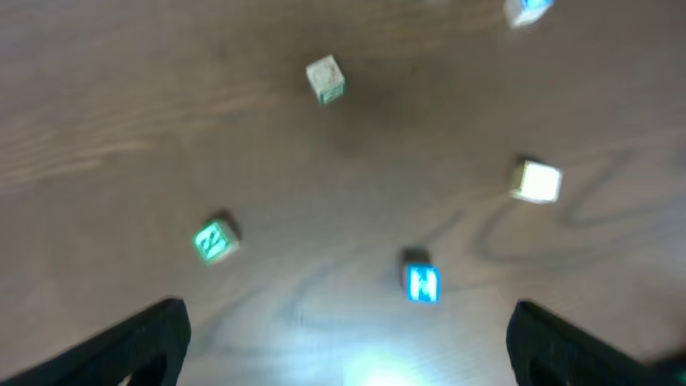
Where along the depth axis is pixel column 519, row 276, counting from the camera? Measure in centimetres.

35.6cm

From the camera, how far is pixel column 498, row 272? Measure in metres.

0.357m

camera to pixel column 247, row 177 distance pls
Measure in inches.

14.6in

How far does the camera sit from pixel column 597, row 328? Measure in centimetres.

35.0cm

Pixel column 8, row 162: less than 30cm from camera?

no

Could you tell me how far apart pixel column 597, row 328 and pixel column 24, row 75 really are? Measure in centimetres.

67.2cm

